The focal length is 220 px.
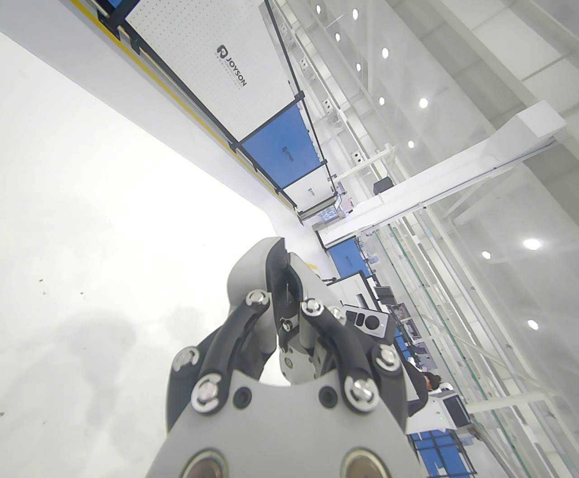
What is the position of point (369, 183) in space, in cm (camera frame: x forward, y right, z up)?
(481.6, 194.6, 165.3)

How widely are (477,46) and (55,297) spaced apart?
3.90 metres

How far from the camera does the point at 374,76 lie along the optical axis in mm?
4149

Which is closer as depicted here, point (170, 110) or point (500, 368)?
point (170, 110)

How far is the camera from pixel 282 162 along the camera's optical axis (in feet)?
8.65

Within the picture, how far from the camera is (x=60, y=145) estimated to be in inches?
8.72

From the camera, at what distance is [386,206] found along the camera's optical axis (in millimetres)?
3177

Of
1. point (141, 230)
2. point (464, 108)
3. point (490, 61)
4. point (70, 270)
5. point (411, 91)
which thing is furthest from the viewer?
point (411, 91)

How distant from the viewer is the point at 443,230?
4.25 meters

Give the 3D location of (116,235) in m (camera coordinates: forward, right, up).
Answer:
(0.239, -0.202, 0.021)

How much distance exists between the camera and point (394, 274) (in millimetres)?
4995

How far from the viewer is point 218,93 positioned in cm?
175.4

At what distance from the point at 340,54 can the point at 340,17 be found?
799 mm

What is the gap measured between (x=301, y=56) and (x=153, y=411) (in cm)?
694.1

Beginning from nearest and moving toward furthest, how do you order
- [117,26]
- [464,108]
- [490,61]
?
[117,26]
[490,61]
[464,108]

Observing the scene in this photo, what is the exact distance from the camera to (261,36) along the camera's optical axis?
1469mm

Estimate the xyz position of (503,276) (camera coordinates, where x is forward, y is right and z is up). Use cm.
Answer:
(343.3, 372.2, -40.0)

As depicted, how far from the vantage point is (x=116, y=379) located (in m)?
0.18

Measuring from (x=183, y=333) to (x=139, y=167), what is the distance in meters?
0.26

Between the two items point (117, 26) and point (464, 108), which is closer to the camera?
point (117, 26)

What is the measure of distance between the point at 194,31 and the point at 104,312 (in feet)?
6.56

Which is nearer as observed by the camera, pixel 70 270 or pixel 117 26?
pixel 70 270

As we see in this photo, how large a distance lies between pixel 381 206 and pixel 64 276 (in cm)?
356.3
